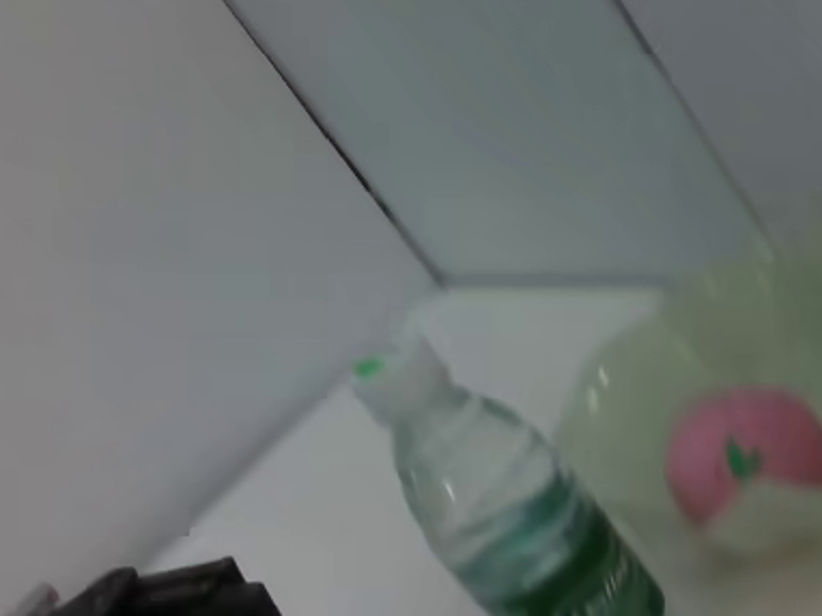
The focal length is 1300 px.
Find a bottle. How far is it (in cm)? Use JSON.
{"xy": [491, 494], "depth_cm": 44.7}
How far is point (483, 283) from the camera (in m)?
1.003
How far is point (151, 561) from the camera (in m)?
0.906
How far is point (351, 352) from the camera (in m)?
1.021
